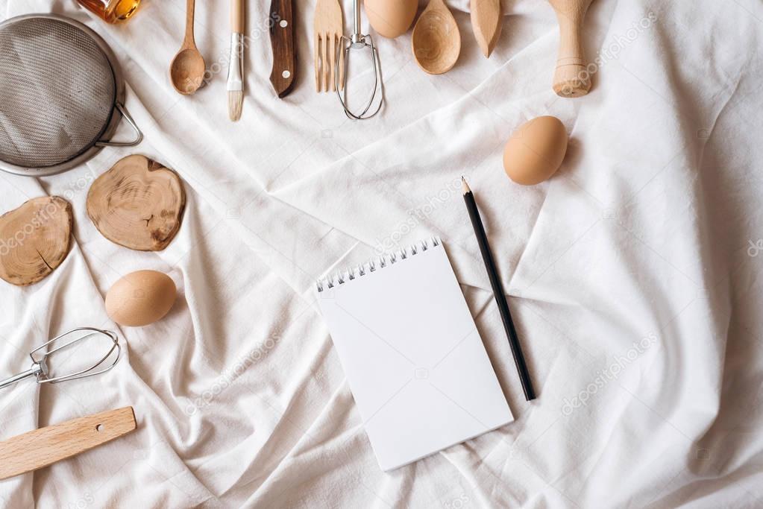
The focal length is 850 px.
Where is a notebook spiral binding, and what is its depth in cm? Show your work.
Pixel: (377, 264)
Edge pixels: (316, 285), (439, 240)
Size in pixels = √((439 - 316)² + (285 - 240)²) = 131 px
True size ≈ 10.1 cm
Distance = focal length × true size / size in pixels = 850 × 10.1 / 131 = 65.5 cm
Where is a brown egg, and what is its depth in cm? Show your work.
Pixel: (140, 298)
Edge pixels: (106, 311), (174, 285)
Size in pixels = √((174 - 106)² + (311 - 285)²) = 73 px
True size ≈ 5.5 cm
Distance = focal length × true size / size in pixels = 850 × 5.5 / 73 = 64.0 cm
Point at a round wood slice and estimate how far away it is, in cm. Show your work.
Pixel: (137, 203)
Edge pixels: (90, 189), (181, 217)
Size in pixels = √((181 - 90)² + (217 - 189)²) = 95 px
True size ≈ 7.7 cm
Distance = focal length × true size / size in pixels = 850 × 7.7 / 95 = 68.9 cm
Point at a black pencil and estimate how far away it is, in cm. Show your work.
Pixel: (497, 291)
Edge pixels: (462, 176), (531, 398)
Size in pixels = √((531 - 462)² + (398 - 176)²) = 232 px
True size ≈ 17.3 cm
Distance = focal length × true size / size in pixels = 850 × 17.3 / 232 = 63.4 cm
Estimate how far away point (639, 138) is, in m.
0.618
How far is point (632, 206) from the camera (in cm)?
61.8
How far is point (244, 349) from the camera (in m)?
0.657
